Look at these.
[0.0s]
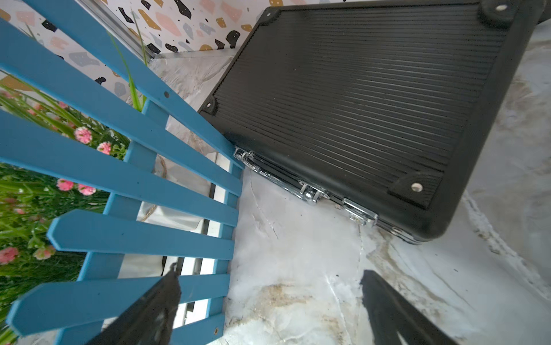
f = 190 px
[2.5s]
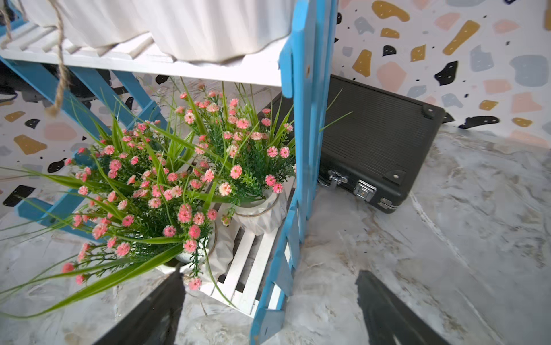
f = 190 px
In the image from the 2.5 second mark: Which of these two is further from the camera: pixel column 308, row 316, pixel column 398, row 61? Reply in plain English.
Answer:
Pixel column 398, row 61 is the farther one.
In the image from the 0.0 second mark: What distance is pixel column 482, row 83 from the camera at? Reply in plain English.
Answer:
I'd estimate 0.141 meters.
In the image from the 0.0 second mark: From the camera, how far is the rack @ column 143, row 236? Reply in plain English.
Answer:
That's 0.146 meters.
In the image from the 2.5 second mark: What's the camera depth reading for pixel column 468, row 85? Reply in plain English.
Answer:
Roughly 0.354 meters.
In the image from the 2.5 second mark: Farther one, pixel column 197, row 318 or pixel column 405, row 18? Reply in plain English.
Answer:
It's pixel column 405, row 18.
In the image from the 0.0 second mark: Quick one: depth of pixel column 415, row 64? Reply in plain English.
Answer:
0.167 meters, roughly.
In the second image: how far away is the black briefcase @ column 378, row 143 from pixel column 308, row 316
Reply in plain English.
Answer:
Approximately 0.266 meters.
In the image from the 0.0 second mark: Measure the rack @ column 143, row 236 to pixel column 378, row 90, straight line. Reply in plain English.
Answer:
Somewhere around 0.225 meters.
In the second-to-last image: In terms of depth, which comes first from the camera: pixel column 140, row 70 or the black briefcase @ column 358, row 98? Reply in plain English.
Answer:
It looks like pixel column 140, row 70 is nearer.
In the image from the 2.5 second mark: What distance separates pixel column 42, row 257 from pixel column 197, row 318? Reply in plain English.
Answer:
They're about 0.343 meters apart.
